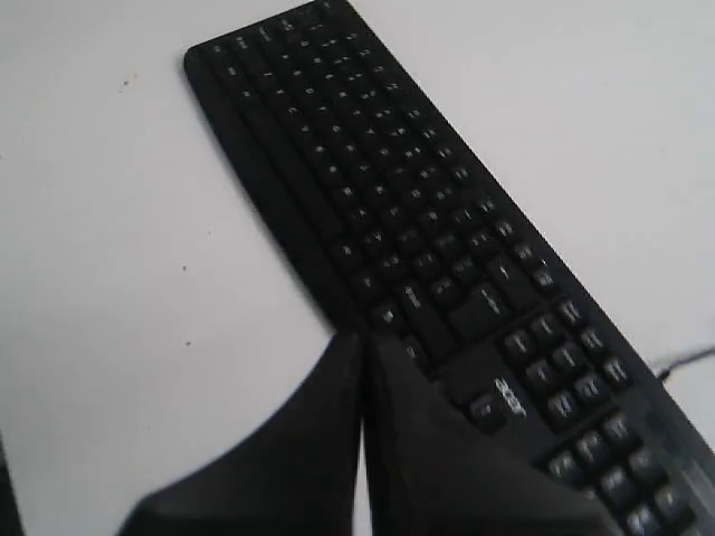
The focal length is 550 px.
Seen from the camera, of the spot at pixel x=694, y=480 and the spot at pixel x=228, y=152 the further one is the spot at pixel x=228, y=152.
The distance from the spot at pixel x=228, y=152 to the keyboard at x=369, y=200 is 4.1in.
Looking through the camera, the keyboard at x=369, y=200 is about 14.0in away.
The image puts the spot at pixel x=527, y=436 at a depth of 11.5in.
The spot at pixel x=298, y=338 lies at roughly 13.0in from the camera.
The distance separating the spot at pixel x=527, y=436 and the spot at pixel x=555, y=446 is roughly 0.6in.
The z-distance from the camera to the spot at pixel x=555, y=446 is 11.4in.
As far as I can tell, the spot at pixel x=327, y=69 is 16.1in from the camera.
